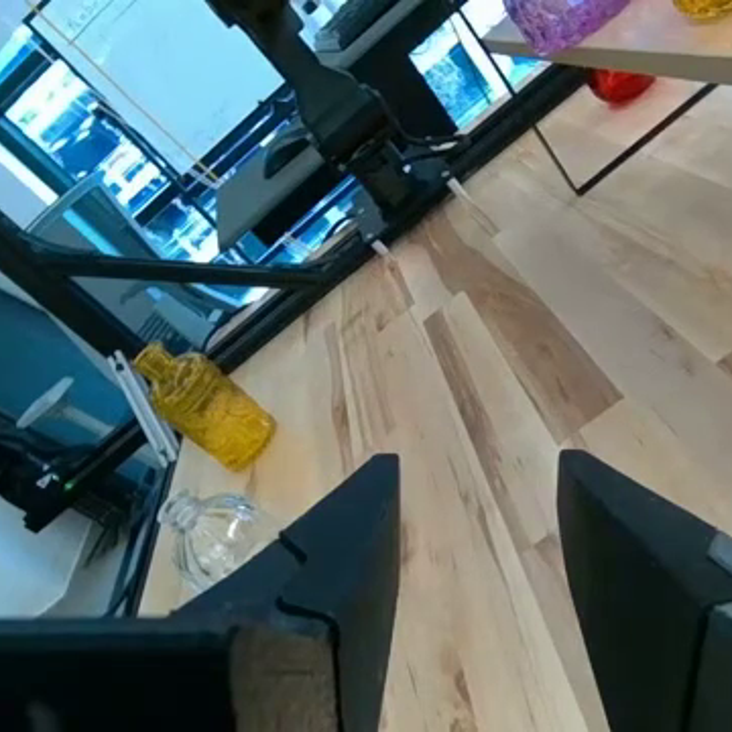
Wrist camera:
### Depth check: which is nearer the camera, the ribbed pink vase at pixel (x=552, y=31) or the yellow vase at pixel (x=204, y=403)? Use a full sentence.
Weighing the ribbed pink vase at pixel (x=552, y=31) against the yellow vase at pixel (x=204, y=403) for camera distance, the nearer is the ribbed pink vase.

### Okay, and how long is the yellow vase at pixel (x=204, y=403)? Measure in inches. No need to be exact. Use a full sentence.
Lengthwise, the yellow vase at pixel (x=204, y=403) comes in at around 5 inches.

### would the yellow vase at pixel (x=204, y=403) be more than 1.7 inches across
Yes

